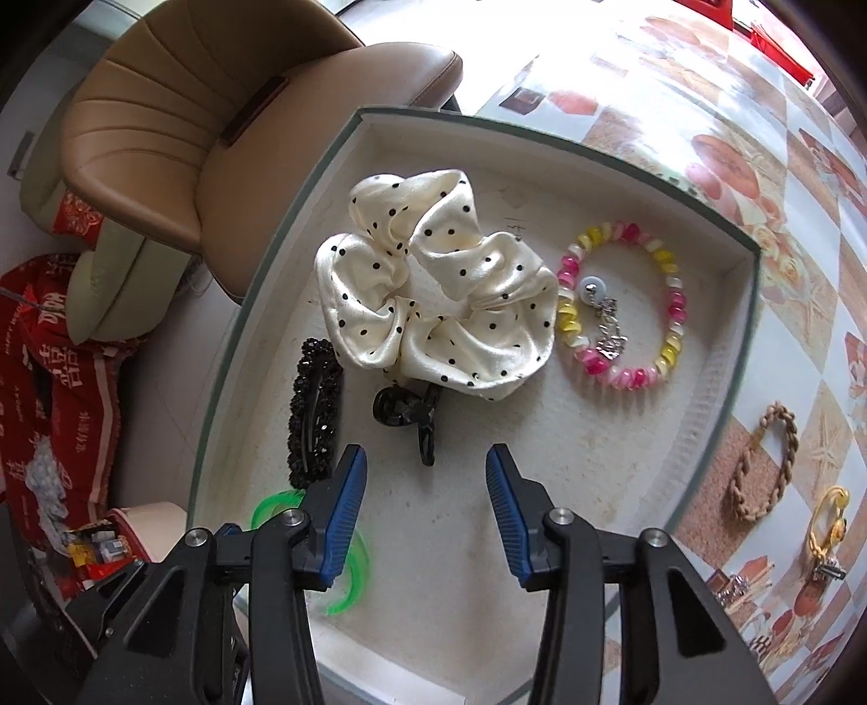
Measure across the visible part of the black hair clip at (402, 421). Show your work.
Physical size ≈ 2.4 cm
Endpoints: (375, 418), (434, 425)
Size in pixels = sqrt((434 - 375)^2 + (425 - 418)^2) = 59 px
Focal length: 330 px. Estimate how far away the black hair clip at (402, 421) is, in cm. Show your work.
Depth = focal length * physical size / size in pixels = 330 * 2.4 / 59 = 13.4 cm
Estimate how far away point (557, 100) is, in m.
0.135
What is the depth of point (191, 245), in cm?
40.6
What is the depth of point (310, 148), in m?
0.340
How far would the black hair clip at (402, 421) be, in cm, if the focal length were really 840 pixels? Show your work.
Depth = focal length * physical size / size in pixels = 840 * 2.4 / 59 = 34.2 cm
